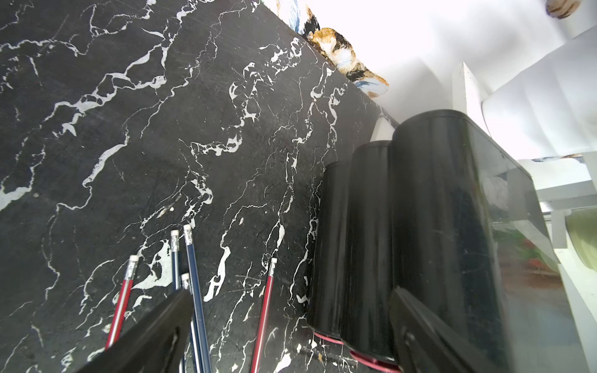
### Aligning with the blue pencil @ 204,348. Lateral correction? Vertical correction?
Left: 3.2 in; down: 5.1 in

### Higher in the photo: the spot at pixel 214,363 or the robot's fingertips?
The robot's fingertips

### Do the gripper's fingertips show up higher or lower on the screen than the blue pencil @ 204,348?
Higher

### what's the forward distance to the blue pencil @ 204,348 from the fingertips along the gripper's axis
1.8 in

